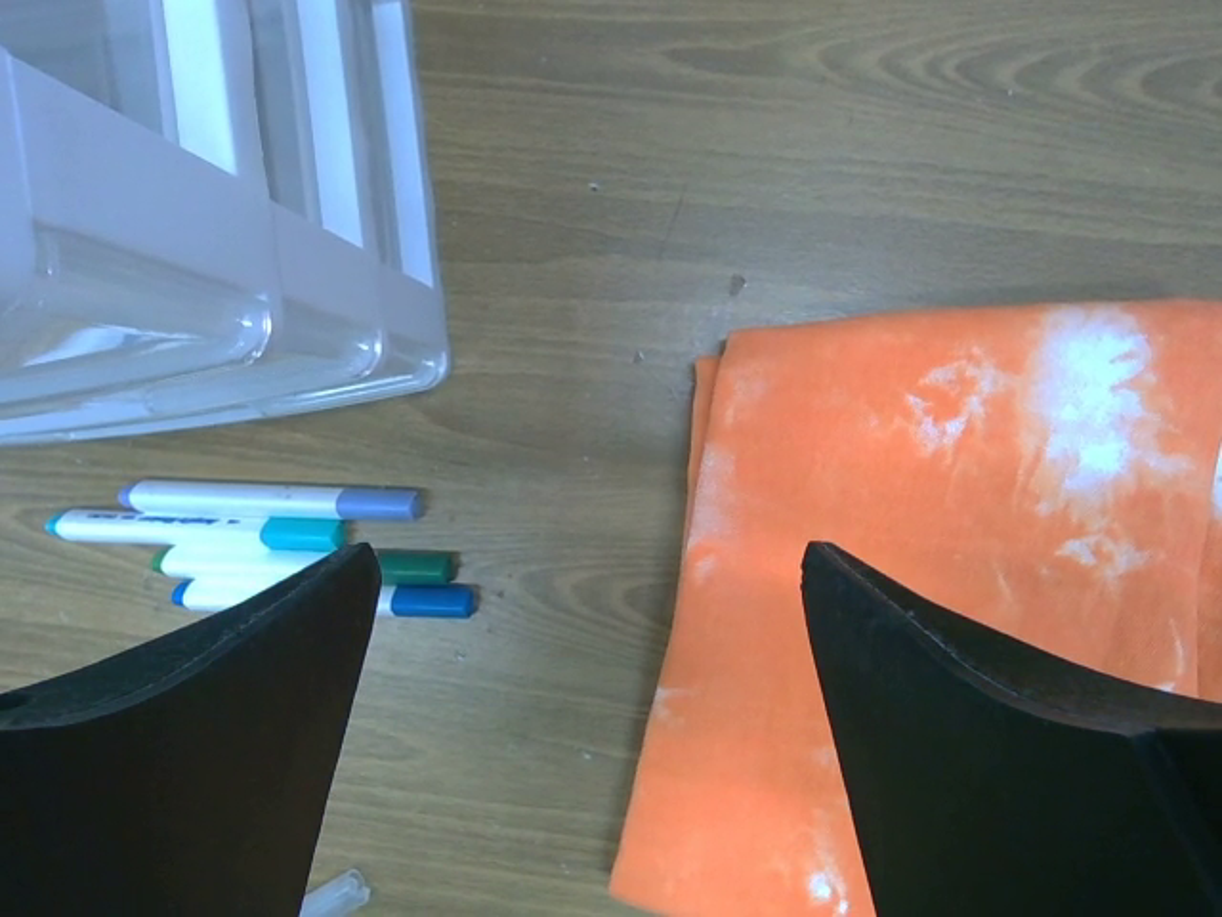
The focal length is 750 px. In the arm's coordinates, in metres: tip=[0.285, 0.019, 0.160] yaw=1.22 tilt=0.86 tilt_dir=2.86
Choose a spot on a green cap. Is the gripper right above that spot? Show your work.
Green cap: pixel (281, 533)
Going straight down, the gripper lands at: (631, 506)
Error right in the image ≈ -0.138 m
Error up in the image ≈ -0.009 m
Image right, in the arm's axes = (cos(yaw), sin(yaw)) = (cos(1.22), sin(1.22)) = (0.344, 0.939)
Image up, in the arm's axes = (-sin(yaw), cos(yaw)) = (-0.939, 0.344)
Move = error right * image right + error up * image up = -0.138 * (0.344, 0.939) + (-0.009) * (-0.939, 0.344) = (-0.039, -0.133) m
New position = tip + move = (0.285, 0.019) + (-0.039, -0.133) = (0.246, -0.114) m
Distance to move = sqrt((-0.039)^2 + (-0.133)^2) = 0.139 m
Lined up (within 0.02 m)? 0.139 >= 0.02, so no
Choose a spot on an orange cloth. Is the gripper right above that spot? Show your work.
Orange cloth: pixel (1016, 459)
Going straight down, the gripper lands at: (631, 506)
Error right in the image ≈ 0.131 m
Error up in the image ≈ 0.017 m
Image right, in the arm's axes = (cos(yaw), sin(yaw)) = (cos(1.22), sin(1.22)) = (0.344, 0.939)
Image up, in the arm's axes = (-sin(yaw), cos(yaw)) = (-0.939, 0.344)
Move = error right * image right + error up * image up = 0.131 * (0.344, 0.939) + 0.017 * (-0.939, 0.344) = (0.029, 0.129) m
New position = tip + move = (0.285, 0.019) + (0.029, 0.129) = (0.314, 0.148) m
Distance to move = sqrt(0.029^2 + 0.129^2) = 0.132 m
Lined up (within 0.02 m)? 0.132 >= 0.02, so no
